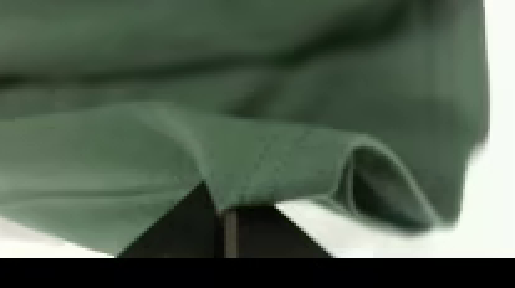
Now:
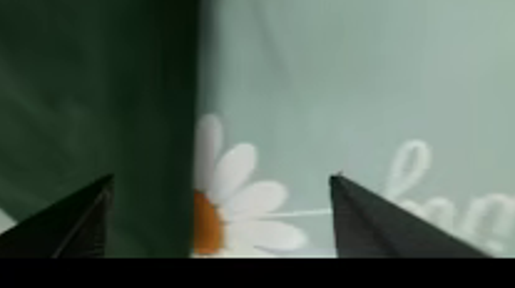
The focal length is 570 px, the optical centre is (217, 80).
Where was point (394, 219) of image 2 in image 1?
on the gripper
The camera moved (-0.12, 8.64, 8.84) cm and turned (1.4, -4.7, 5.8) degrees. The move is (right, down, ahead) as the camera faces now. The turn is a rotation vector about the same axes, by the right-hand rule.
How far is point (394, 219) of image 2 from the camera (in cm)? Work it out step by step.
Same point in image 1: it moves with the camera, so can't triangulate
Depth: about 15.4 cm
